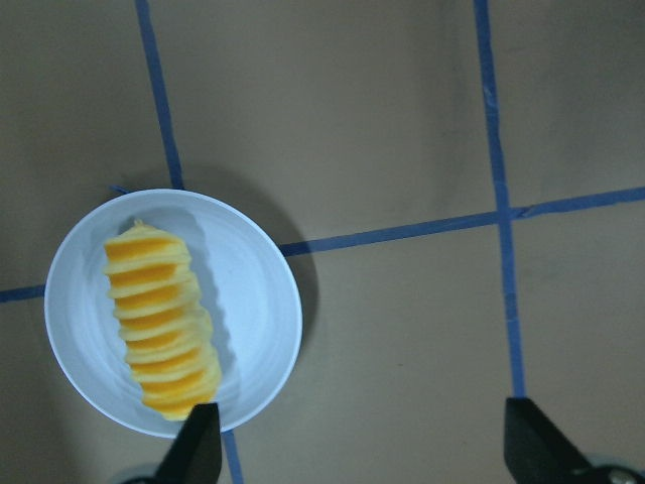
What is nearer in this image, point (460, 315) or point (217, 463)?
point (217, 463)

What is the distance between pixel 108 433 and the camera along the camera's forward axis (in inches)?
16.09

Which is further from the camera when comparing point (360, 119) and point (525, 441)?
point (360, 119)

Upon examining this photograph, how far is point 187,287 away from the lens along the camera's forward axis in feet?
1.151

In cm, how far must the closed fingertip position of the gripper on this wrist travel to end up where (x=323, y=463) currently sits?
27.8

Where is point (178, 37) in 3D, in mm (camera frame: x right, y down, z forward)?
(-108, -151, 347)

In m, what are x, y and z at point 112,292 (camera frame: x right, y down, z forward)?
(-0.154, 0.037, 0.339)

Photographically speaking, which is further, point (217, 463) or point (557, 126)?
point (557, 126)

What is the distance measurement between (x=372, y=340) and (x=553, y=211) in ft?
0.566

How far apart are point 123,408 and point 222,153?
0.222 meters

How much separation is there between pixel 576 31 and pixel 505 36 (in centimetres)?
5.1

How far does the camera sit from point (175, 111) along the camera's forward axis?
0.357m

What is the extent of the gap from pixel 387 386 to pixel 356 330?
0.055 metres

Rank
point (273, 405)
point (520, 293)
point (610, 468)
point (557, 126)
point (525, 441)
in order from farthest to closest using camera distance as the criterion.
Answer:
point (273, 405)
point (520, 293)
point (557, 126)
point (525, 441)
point (610, 468)

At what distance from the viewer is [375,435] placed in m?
0.396

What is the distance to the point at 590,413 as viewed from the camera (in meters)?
0.385

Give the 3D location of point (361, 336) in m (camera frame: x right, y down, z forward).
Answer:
(0.030, 0.077, 0.382)

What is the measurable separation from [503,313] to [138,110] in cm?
32.5

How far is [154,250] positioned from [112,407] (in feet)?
0.471

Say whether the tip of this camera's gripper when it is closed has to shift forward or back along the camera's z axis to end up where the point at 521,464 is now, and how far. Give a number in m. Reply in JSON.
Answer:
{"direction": "back", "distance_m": 0.027}

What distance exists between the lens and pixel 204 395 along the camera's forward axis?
35.7cm

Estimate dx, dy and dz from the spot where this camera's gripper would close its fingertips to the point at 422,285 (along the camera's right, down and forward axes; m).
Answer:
(0.066, -0.023, 0.212)

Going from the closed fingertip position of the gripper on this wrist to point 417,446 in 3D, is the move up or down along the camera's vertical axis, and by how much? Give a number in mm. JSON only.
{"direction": "down", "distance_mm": 115}

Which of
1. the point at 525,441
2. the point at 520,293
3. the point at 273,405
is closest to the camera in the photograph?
the point at 525,441

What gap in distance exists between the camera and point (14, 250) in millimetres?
383

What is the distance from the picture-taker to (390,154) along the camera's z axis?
0.355 metres

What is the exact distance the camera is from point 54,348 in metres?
0.367
